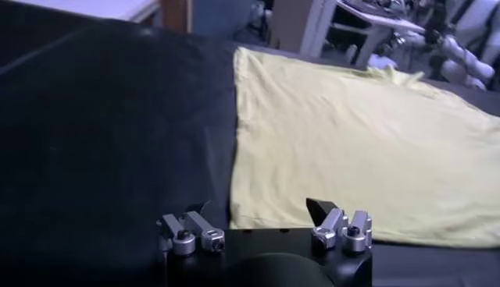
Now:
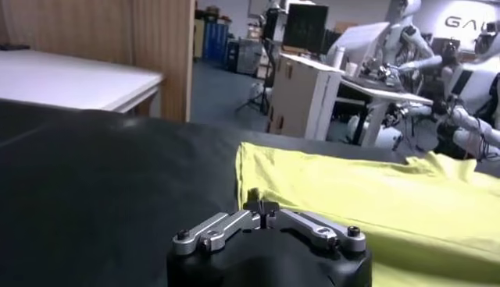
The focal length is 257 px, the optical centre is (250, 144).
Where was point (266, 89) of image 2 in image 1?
[265, 12]
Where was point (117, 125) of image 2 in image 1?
[135, 33]
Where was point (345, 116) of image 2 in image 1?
[345, 45]
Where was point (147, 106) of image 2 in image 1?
[149, 22]
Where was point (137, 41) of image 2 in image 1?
out of view
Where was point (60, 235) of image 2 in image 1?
[123, 97]
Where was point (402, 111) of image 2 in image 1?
[399, 41]
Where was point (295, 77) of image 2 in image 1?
out of view
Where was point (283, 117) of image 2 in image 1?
[279, 40]
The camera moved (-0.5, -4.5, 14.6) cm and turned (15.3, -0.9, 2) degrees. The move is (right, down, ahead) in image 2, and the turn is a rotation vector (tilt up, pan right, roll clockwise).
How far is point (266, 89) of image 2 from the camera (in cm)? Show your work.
Same point in image 1: (265, 12)
Lens distortion: small
Without the rotation = (265, 12) rotated by (-15.3, 0.9, -2) degrees = (264, 89)
Shift in x = 264 - 266 = -2 px, too small to triangulate
Depth ≈ 372.4 cm
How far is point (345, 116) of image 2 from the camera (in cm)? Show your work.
Same point in image 1: (345, 45)
Lens distortion: small
Without the rotation = (345, 45) rotated by (-15.3, 0.9, -2) degrees = (341, 115)
Shift in x = 341 - 345 = -4 px, too small to triangulate
Depth ≈ 380.9 cm
